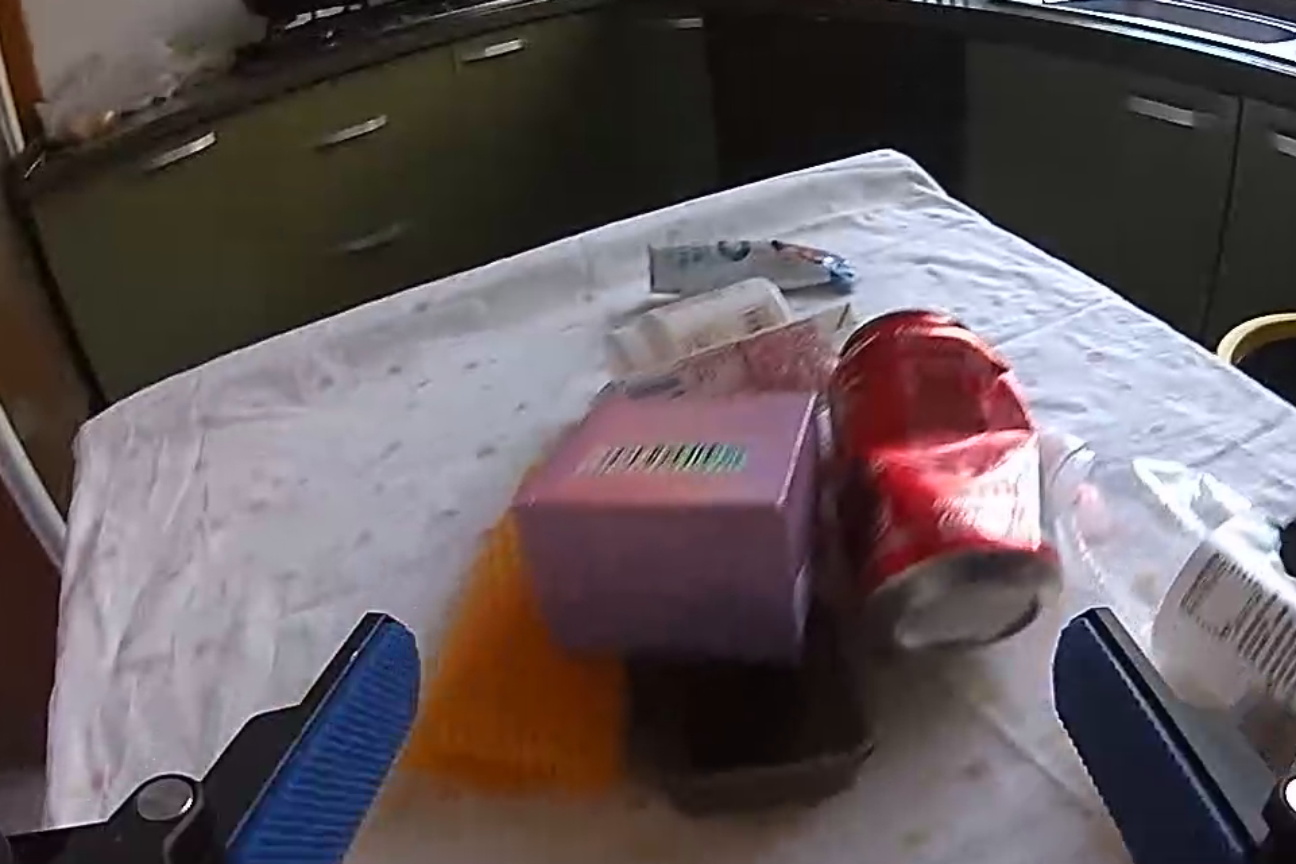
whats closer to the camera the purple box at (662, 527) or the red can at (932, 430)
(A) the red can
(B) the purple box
(B) the purple box
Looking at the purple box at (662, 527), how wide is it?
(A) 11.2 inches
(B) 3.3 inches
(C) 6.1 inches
(B) 3.3 inches
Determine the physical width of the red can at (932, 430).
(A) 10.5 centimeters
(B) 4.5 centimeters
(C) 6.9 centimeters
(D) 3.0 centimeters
(C) 6.9 centimeters
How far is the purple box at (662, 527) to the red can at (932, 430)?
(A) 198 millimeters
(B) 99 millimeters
(B) 99 millimeters
